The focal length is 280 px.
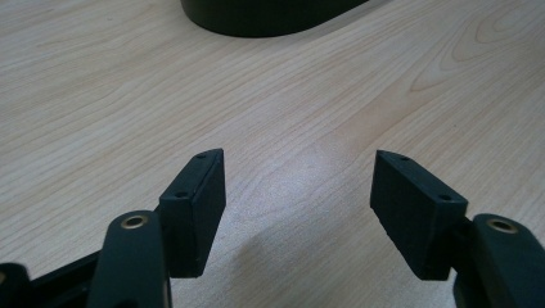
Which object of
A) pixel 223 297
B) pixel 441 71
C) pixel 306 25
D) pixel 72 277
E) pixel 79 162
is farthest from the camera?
pixel 306 25

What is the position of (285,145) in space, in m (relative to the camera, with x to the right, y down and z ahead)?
(0.007, -0.005, 0.151)

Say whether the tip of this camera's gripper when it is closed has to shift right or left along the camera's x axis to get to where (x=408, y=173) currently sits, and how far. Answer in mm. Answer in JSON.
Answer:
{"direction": "right", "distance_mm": 30}

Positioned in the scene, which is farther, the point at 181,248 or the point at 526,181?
the point at 526,181

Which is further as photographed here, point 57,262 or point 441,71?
point 441,71

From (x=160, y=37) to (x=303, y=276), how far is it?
0.205 m

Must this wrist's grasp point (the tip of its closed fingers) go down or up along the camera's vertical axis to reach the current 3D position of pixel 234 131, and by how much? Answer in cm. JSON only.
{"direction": "up", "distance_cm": 2.0}

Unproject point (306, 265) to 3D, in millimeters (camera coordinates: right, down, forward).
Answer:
(14, 46, 115)

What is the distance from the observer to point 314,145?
15.0 cm

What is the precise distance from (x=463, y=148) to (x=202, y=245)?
0.456 feet

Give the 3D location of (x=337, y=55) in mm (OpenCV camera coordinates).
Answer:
(45, -69, 194)

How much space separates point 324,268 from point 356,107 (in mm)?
95

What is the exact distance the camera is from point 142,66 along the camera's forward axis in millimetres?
200

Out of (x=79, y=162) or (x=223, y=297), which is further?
(x=79, y=162)

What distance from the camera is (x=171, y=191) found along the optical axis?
7.2 centimetres

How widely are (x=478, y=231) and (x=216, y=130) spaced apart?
13.0 cm

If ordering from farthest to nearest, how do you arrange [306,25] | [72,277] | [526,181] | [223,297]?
[306,25]
[526,181]
[223,297]
[72,277]

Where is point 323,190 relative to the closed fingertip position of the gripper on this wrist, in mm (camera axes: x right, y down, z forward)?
(15, 10, 21)

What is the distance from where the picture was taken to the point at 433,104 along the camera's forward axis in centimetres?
16.3

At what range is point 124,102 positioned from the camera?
179 millimetres

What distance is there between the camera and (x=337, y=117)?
161 mm

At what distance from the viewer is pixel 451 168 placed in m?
0.137

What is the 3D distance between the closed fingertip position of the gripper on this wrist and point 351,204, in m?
0.035

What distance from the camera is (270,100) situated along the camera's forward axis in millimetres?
172

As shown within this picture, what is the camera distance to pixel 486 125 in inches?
5.97

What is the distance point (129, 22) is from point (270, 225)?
0.220 meters
